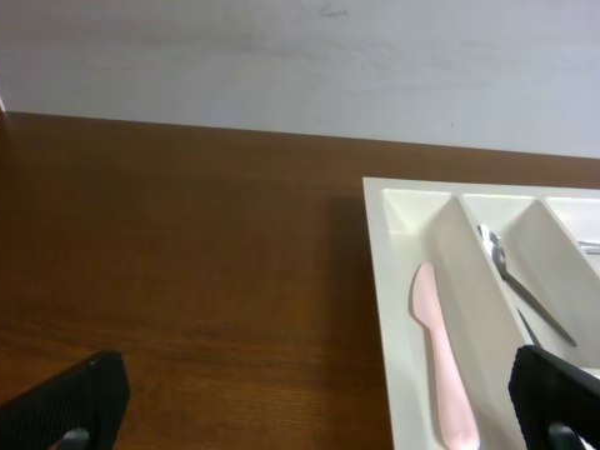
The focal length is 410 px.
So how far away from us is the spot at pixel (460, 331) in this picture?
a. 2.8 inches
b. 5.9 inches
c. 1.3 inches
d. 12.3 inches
d
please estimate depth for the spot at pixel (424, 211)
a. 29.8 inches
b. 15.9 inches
b
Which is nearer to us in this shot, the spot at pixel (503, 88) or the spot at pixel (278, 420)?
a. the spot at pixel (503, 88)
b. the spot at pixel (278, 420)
b
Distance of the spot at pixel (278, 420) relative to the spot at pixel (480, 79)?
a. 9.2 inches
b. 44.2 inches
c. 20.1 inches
c
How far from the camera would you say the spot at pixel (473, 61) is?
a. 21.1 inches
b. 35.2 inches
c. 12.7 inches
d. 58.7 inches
a
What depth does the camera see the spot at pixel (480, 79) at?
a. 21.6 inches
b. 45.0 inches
a
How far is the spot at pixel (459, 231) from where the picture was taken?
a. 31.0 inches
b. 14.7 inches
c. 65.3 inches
b
